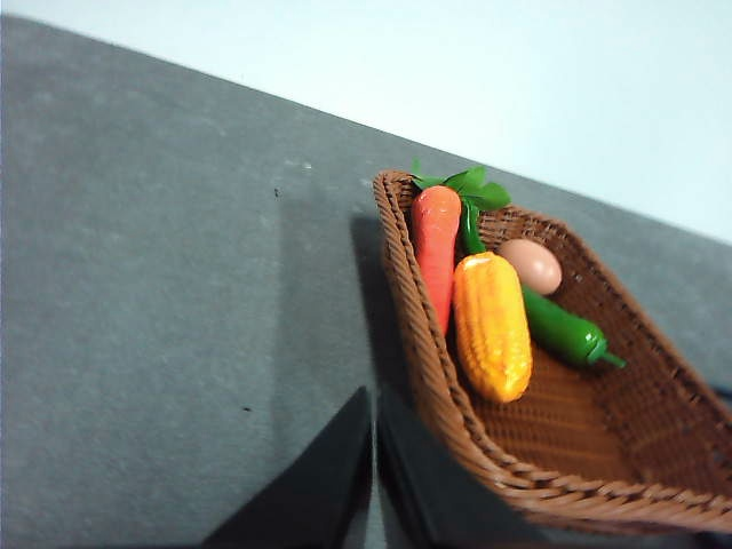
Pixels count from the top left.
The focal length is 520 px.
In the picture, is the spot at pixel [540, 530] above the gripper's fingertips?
no
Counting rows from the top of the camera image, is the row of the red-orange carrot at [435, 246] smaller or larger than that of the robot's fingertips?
smaller
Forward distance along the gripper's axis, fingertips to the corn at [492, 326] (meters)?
approximately 0.17 m
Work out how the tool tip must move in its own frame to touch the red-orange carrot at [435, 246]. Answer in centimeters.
right by 4 cm, then down by 4 cm, then forward by 25 cm
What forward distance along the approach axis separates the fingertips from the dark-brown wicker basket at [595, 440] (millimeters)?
approximately 163 mm
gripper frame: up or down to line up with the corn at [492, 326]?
down
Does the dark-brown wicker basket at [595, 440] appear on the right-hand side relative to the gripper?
yes
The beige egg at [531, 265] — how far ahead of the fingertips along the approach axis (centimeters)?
approximately 30 cm
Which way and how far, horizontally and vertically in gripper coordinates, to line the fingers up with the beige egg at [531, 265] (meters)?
right by 0.13 m, then down by 0.07 m
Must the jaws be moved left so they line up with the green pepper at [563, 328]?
no
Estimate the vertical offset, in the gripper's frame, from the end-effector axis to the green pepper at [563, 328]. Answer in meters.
down by 0.09 m
